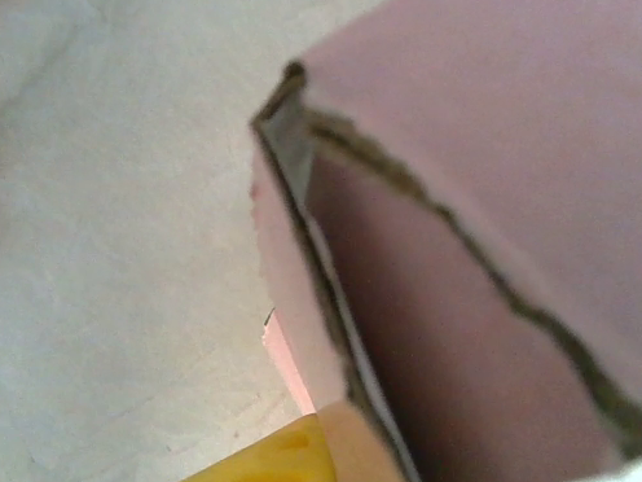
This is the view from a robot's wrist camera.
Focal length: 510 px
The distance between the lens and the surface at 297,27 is 0.210 m.
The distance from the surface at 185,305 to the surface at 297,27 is 0.120 m.
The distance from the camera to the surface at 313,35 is 0.213 m.
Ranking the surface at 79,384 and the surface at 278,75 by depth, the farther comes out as the surface at 278,75.
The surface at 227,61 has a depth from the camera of 0.200 m.
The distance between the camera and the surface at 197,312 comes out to 0.191 m.
